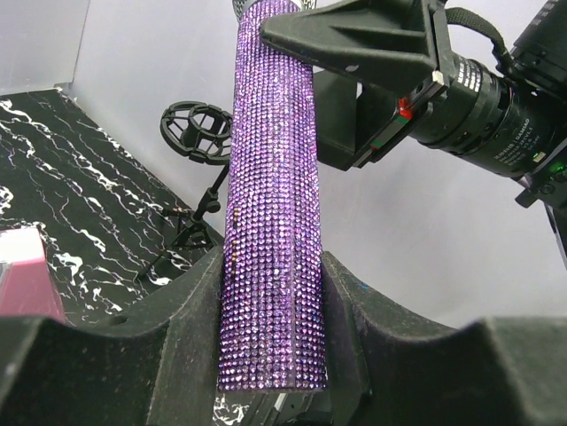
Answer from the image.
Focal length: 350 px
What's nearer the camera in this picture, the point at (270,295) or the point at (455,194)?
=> The point at (270,295).
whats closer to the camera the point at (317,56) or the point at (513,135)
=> The point at (317,56).
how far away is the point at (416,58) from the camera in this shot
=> 15.8 cm.
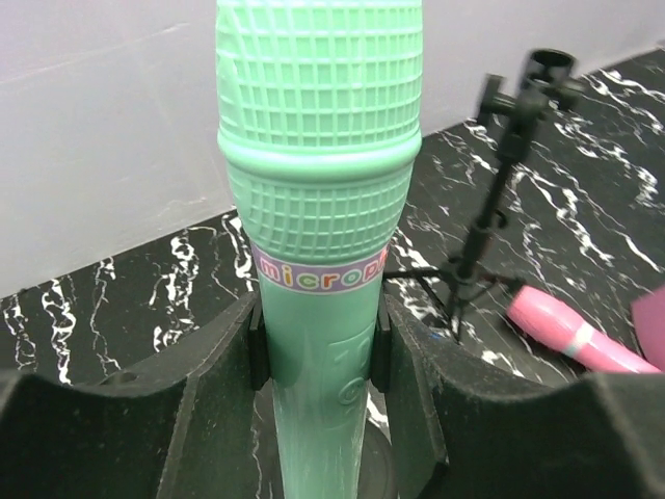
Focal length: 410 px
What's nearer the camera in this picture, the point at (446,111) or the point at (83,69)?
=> The point at (83,69).
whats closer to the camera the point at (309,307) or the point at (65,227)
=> The point at (309,307).
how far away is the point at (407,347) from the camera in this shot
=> 9.6 cm.
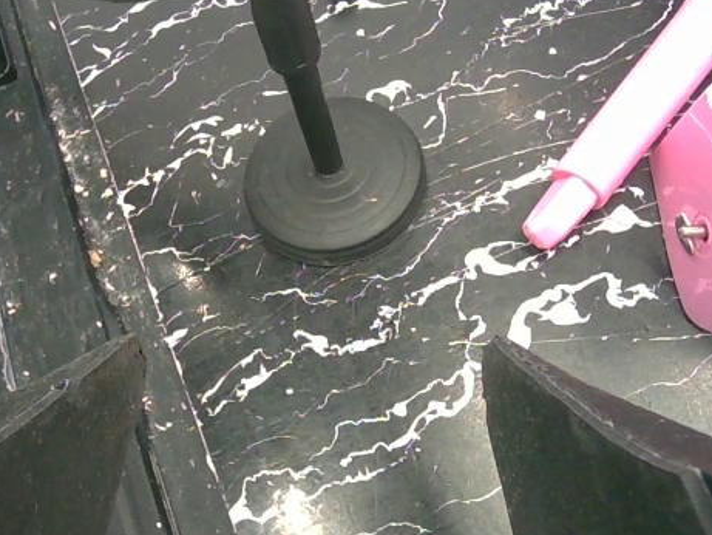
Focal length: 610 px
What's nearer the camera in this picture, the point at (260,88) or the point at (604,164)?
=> The point at (604,164).
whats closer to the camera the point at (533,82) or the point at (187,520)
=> The point at (187,520).
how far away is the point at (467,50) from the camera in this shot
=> 39.6 cm.
